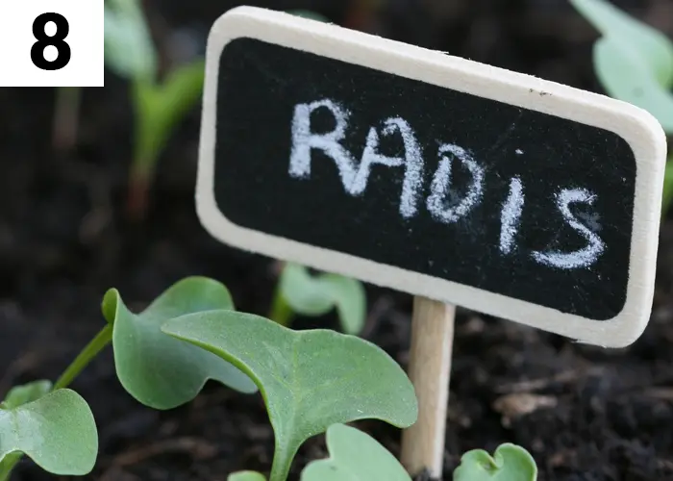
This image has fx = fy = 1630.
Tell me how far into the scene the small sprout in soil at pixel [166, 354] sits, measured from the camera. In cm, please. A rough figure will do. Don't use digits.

Twenty-four centimetres

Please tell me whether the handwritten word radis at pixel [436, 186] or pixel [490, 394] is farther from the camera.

Pixel [490, 394]

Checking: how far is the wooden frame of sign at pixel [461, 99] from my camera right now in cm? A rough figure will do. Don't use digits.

Twenty-three centimetres

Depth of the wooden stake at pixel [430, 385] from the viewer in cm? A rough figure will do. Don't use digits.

Twenty-five centimetres

